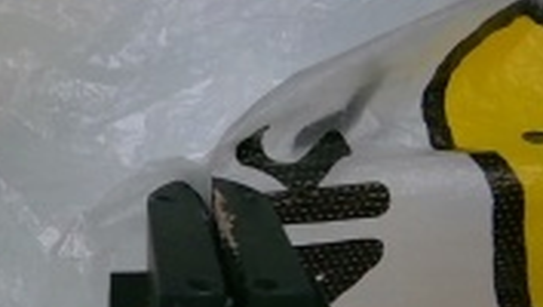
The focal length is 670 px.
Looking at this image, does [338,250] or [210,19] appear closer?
[338,250]

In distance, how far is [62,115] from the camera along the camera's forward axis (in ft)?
0.71

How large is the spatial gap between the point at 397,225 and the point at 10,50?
14.9 centimetres

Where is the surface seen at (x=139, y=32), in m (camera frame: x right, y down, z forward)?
(-0.045, -0.041, 0.224)

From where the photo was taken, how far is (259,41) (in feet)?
0.78

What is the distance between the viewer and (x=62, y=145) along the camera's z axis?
0.703ft

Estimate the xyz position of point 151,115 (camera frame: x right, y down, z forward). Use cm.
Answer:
(-4.0, -1.3, 22.2)

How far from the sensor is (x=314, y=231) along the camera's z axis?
11.2 centimetres

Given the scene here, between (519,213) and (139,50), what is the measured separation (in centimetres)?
14.5

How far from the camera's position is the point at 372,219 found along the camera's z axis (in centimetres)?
11.5

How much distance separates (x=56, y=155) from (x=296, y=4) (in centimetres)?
10.0

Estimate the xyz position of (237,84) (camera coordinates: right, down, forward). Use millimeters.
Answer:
(-12, -23, 230)

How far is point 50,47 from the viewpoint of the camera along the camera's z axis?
214mm

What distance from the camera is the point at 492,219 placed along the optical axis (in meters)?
0.11

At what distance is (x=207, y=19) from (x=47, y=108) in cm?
6.3

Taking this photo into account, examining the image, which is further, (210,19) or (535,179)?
(210,19)

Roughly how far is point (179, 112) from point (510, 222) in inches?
5.17

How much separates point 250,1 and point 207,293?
0.580 ft

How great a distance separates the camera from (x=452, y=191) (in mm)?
113

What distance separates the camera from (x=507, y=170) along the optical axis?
0.11 metres
